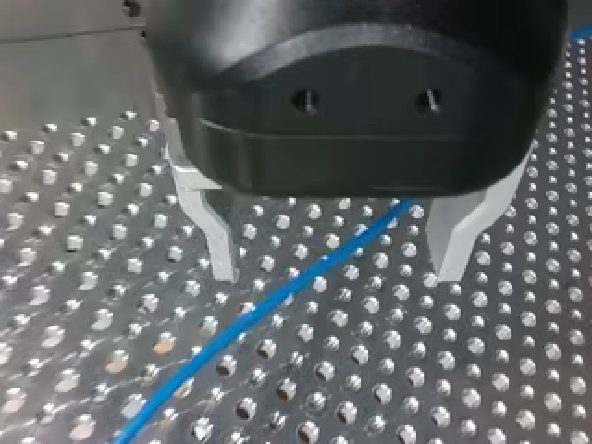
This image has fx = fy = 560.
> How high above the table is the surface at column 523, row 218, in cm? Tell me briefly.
It's 0.0 centimeters up.
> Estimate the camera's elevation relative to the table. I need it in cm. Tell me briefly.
The camera is at 23.2 centimeters.
